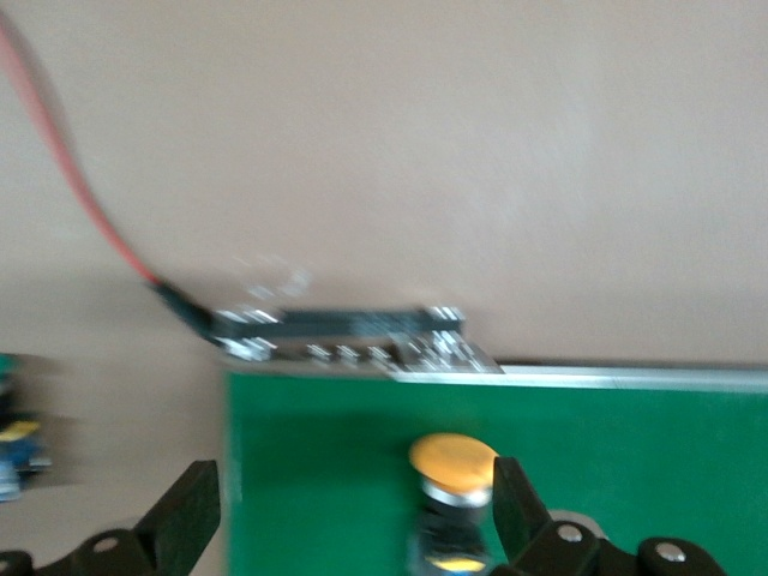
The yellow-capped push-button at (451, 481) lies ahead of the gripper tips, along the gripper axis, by 1.9 in.
